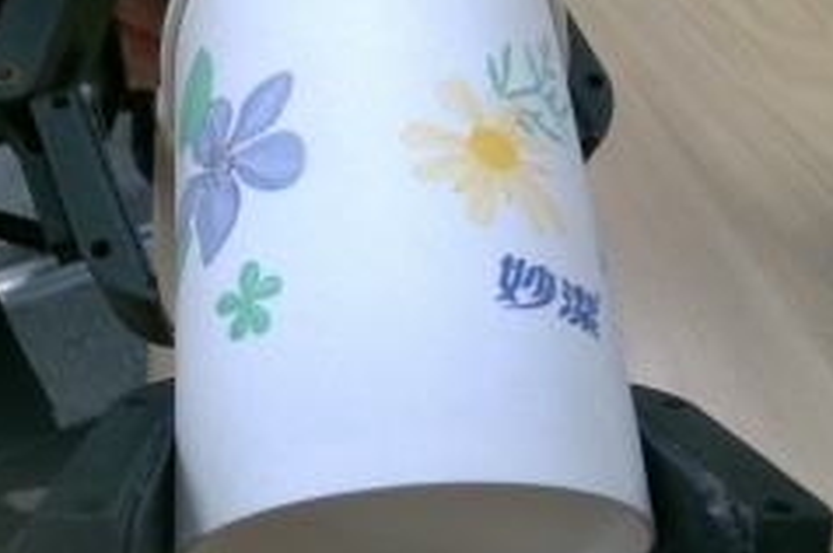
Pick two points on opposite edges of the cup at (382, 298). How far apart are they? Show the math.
Physical size: about 4.4 cm
Edges: (177, 303), (604, 293)
Size in pixels = sqrt((604 - 177)^2 + (303 - 293)^2) = 427 px
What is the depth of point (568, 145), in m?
0.081
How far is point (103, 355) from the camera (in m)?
1.212
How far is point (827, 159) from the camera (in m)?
0.229
